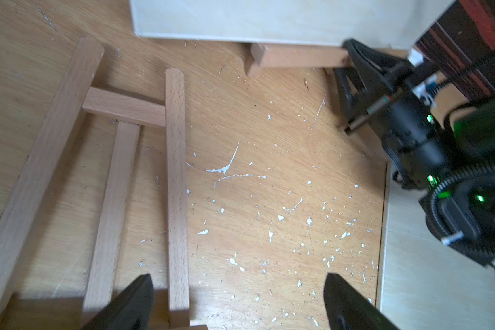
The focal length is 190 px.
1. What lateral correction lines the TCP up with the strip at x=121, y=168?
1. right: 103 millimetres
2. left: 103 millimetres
2
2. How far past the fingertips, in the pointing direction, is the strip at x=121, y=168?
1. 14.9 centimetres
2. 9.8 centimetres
2
